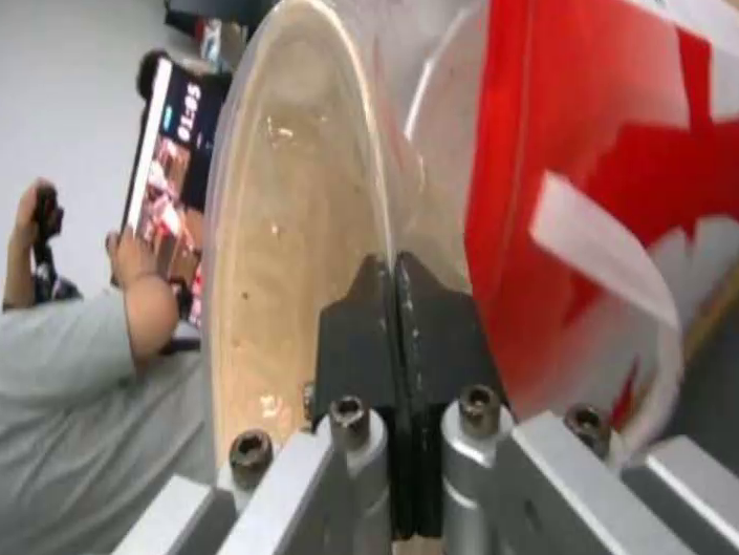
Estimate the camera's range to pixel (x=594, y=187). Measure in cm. Around 25.9 cm.
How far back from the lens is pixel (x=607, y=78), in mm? About 251 mm from the camera.
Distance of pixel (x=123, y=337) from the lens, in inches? Depth: 30.2 in.
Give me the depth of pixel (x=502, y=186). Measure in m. It's roughly 0.236 m from the lens.
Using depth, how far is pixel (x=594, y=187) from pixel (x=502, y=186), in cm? Approximately 5.7 cm.
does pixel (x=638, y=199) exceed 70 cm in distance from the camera Nope.
